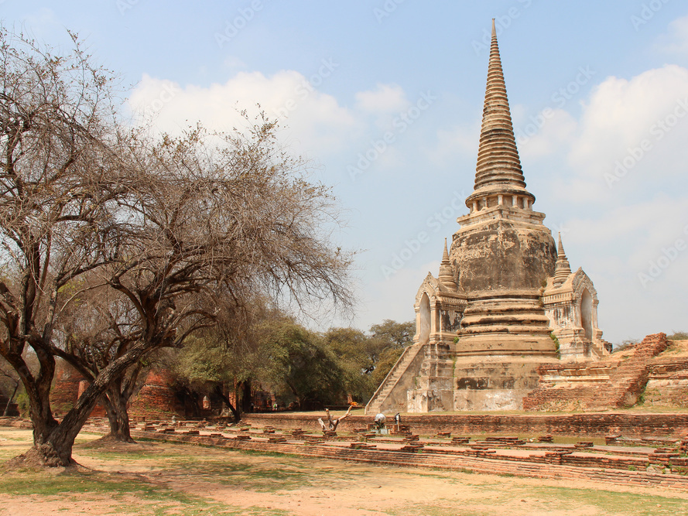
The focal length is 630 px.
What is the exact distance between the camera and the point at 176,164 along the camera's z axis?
976 centimetres

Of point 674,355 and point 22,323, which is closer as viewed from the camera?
point 22,323

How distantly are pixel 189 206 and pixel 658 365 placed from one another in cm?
1534

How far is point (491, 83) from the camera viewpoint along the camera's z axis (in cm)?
2947

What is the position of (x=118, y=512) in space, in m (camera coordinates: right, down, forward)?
(-2.63, 2.98, 7.33)

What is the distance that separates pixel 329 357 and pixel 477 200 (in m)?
11.1

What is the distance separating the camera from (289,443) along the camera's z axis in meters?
15.4

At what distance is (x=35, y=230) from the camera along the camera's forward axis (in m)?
8.73

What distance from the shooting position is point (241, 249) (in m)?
9.34

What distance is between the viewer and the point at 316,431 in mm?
20961

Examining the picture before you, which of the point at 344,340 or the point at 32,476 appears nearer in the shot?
the point at 32,476

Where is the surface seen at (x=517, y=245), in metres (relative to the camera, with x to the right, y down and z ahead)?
(7.12, -0.51, 25.91)

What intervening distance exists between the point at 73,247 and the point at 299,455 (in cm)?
764

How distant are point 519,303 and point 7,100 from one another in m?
20.5

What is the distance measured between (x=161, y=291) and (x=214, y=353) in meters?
16.2

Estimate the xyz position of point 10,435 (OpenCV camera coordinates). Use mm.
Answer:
(-11367, 6040, 21349)

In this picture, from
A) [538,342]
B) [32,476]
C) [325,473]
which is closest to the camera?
[32,476]

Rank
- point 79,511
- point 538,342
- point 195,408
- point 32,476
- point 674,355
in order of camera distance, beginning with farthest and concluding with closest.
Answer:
point 195,408 > point 538,342 > point 674,355 > point 32,476 > point 79,511

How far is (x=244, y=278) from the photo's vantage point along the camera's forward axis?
10.5m

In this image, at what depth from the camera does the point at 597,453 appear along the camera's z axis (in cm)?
1199

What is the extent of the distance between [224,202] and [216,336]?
272 inches

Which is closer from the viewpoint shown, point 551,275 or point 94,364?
point 94,364

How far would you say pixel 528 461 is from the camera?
11.1 metres
